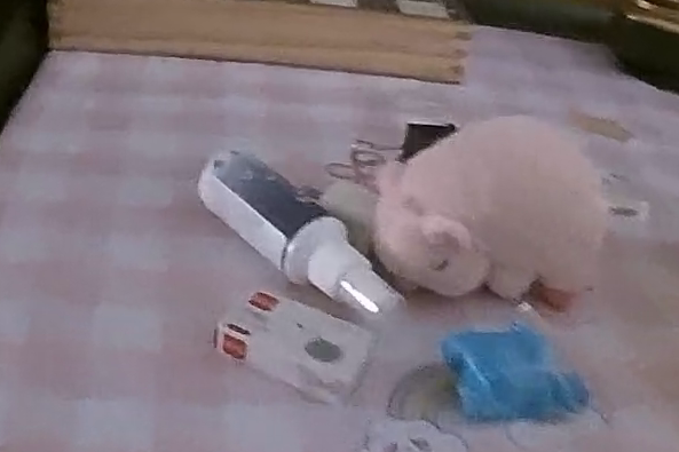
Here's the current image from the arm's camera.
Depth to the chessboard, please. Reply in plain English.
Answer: The camera is 0.552m from the chessboard.
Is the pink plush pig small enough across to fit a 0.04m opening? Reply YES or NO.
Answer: NO
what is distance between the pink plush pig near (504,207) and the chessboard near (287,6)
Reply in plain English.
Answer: My estimate is 0.268m.
